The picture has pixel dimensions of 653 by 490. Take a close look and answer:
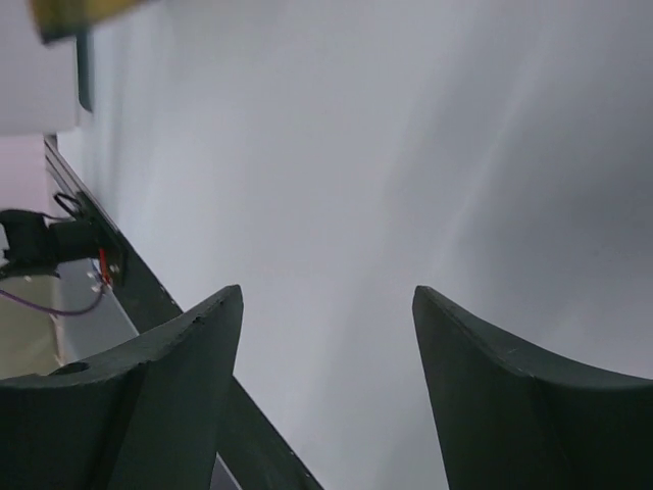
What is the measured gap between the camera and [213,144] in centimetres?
37.7

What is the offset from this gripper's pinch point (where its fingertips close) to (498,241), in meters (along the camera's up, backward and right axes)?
(0.017, -0.058, 0.090)

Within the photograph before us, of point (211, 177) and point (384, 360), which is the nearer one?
point (384, 360)

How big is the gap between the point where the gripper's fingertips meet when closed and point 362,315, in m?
0.142

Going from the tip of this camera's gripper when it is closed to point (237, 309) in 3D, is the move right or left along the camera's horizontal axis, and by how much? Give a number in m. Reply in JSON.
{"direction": "left", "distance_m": 0.031}

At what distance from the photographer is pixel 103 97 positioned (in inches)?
21.19

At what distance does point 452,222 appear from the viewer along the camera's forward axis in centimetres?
22.1

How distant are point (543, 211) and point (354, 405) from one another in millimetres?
202

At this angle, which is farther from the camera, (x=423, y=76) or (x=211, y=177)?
(x=211, y=177)

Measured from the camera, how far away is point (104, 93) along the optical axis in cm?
53.6

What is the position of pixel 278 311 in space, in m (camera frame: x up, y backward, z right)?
(-0.062, -0.353, -0.044)

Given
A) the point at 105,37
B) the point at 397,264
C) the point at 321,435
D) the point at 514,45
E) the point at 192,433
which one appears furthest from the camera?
the point at 105,37

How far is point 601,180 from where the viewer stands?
0.564 ft

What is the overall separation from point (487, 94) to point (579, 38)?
42mm

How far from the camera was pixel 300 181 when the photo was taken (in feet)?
0.987

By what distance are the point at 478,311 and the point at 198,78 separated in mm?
321

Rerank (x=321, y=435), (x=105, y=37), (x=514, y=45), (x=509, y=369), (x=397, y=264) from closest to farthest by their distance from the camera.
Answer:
(x=509, y=369)
(x=514, y=45)
(x=397, y=264)
(x=321, y=435)
(x=105, y=37)

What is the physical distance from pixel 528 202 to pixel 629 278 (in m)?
0.054

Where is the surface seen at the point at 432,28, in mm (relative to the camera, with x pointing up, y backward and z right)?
(113, -210, 55)

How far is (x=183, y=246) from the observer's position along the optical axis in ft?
1.489

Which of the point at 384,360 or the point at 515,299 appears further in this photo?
the point at 384,360

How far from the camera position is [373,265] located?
0.267 meters

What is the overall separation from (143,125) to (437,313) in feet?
1.514

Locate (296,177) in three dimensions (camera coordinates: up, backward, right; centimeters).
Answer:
(4.9, -30.3, -2.3)

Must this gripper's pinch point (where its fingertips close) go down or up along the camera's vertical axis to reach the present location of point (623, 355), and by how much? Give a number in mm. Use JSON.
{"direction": "down", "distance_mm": 35}

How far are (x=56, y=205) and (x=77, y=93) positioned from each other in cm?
32.1

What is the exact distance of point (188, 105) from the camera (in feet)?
1.303
